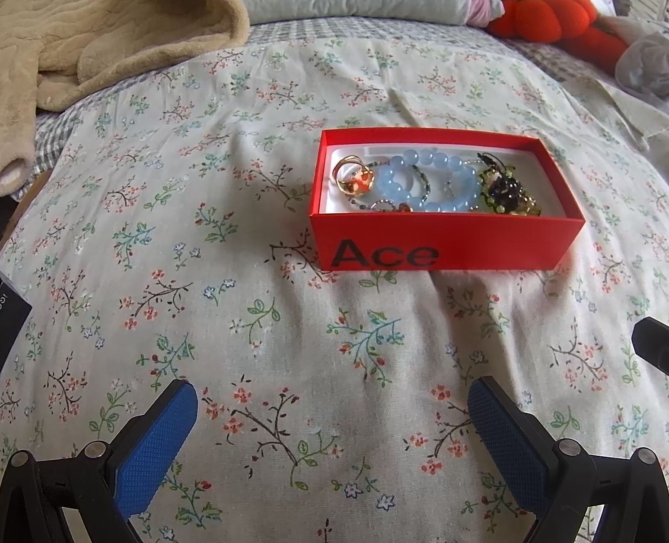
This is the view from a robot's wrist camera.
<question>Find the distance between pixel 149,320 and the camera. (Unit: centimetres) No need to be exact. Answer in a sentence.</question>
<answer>In this image, the depth of pixel 149,320 is roughly 20 centimetres.</answer>
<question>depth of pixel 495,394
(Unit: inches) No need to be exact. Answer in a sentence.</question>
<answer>The estimated depth of pixel 495,394 from the camera is 3 inches.</answer>
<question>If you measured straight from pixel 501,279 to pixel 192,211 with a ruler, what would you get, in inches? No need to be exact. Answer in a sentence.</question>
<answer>The vector from pixel 501,279 to pixel 192,211 has a length of 10 inches.</answer>
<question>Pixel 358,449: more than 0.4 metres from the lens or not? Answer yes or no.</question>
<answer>no</answer>
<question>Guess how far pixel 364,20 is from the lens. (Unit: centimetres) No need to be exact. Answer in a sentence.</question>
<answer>In camera coordinates, pixel 364,20 has a depth of 55 centimetres.</answer>
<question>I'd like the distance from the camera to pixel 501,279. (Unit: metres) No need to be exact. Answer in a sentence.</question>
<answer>From the viewpoint of this photo, pixel 501,279 is 0.20 metres away.</answer>
